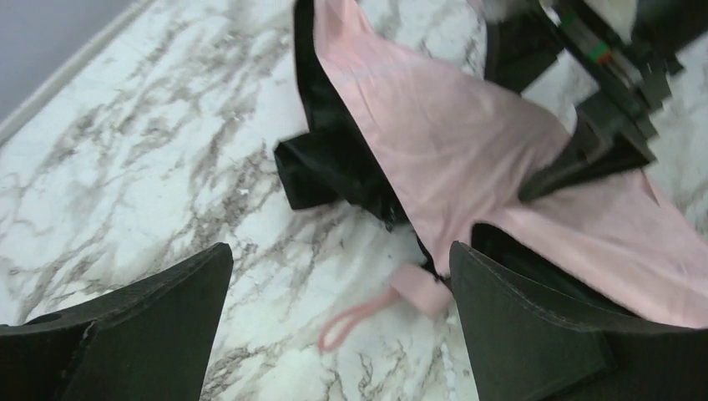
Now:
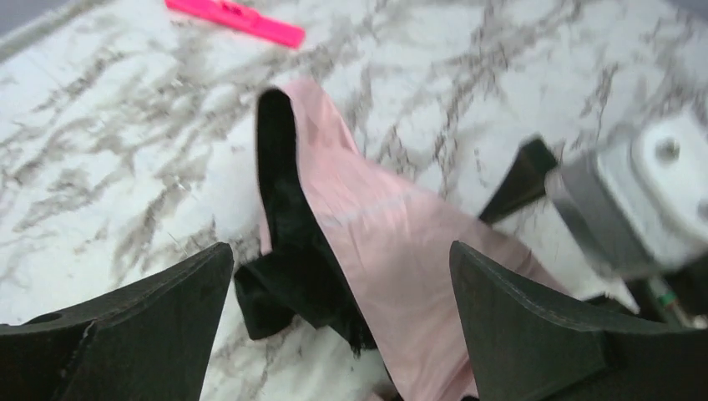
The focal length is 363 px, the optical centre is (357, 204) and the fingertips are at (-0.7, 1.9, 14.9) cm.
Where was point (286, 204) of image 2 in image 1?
[320, 100]
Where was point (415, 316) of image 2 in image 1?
[430, 162]
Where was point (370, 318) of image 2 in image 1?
[385, 167]
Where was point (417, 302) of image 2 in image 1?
[430, 149]
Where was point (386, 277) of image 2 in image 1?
[396, 127]
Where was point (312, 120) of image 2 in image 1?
[333, 9]
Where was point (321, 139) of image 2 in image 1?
[342, 28]
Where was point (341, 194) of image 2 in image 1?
[352, 59]
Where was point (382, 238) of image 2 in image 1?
[388, 92]
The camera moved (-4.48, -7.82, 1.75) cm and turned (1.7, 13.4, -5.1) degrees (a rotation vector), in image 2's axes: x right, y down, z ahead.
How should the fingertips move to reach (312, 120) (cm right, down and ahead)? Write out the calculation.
Match in image 1: (333, 9)
Lens distortion: small
Without the rotation = (333, 9) rotated by (-1.7, -13.4, 5.1) degrees = (264, 10)
Disparity in y = 10 - 120 = -110 px
Pixels from centre = 10 - 204 = -194 px
Depth = (focal length · move down - pixels from centre · move ahead) / disparity = (363 · (-7.82) - (-194) · 1.75) / (-110) = (-2838.66 - (-339.5)) / (-110) = -2499.16 / (-110) = 22.7 cm
Right of the camera = (x - centre x) · depth / focal length = (312 - 357) · 22.7 / 363 = -2.8 cm
Down from the camera = (y - centre y) · depth / focal length = (120 - 204) · 22.7 / 363 = -5.3 cm
Offset = (right, down, depth) - fingertips = (-2.8, -5.3, 22.7) - (-0.7, 1.9, 14.9) = (-2.1, -7.2, 7.8) cm
If I closed now, would that point be between the fingertips? no
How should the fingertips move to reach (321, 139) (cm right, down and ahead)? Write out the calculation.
Match in image 1: (342, 28)
Lens distortion: small
Without the rotation = (342, 28) rotated by (-1.7, -13.4, 5.1) degrees = (271, 31)
Disparity in y = 31 - 139 = -108 px
Pixels from centre = 31 - 204 = -173 px
Depth = (focal length · move down - pixels from centre · move ahead) / disparity = (363 · (-7.82) - (-173) · 1.75) / (-108) = (-2838.66 - (-302.75)) / (-108) = -2535.91 / (-108) = 23.5 cm
Right of the camera = (x - centre x) · depth / focal length = (321 - 357) · 23.5 / 363 = -2.3 cm
Down from the camera = (y - centre y) · depth / focal length = (139 - 204) · 23.5 / 363 = -4.2 cm
Offset = (right, down, depth) - fingertips = (-2.3, -4.2, 23.5) - (-0.7, 1.9, 14.9) = (-1.6, -6.1, 8.6) cm
If I closed now, would that point be between the fingertips? no
